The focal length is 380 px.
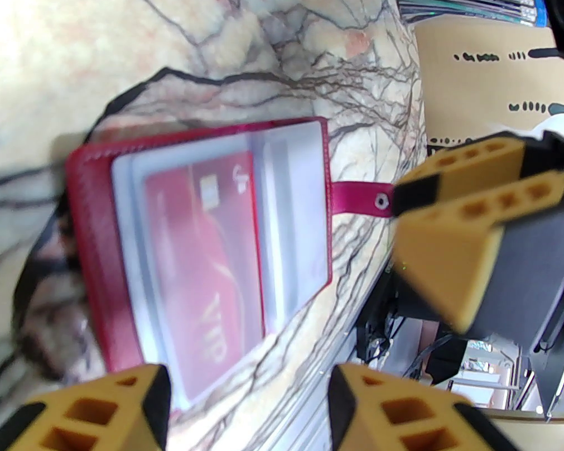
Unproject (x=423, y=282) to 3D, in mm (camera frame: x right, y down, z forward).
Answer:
(47, 19, 116)

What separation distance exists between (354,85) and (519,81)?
42.8 cm

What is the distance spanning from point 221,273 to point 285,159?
61mm

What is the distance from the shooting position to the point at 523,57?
45.6cm

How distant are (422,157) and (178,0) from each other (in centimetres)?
48.3

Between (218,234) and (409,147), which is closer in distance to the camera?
(218,234)

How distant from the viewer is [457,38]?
19.64 inches

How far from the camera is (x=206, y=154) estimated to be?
12.1 centimetres

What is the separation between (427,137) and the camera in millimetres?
605

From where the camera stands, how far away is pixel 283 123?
16.8cm

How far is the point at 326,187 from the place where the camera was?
0.670 feet

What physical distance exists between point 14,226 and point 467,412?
0.11m

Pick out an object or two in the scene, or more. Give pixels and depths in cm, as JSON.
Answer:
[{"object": "dark red holder", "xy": [93, 255], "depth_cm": 9.1}, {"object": "table", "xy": [10, 61], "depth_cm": 6.6}, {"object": "red VIP card", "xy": [203, 268], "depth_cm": 12.6}]

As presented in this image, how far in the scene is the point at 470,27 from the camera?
479 mm

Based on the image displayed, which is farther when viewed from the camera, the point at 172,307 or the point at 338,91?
the point at 338,91

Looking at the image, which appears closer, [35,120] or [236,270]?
[35,120]

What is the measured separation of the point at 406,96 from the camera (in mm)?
421

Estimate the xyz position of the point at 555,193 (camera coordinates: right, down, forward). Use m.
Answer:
(0.082, -0.007, 0.086)
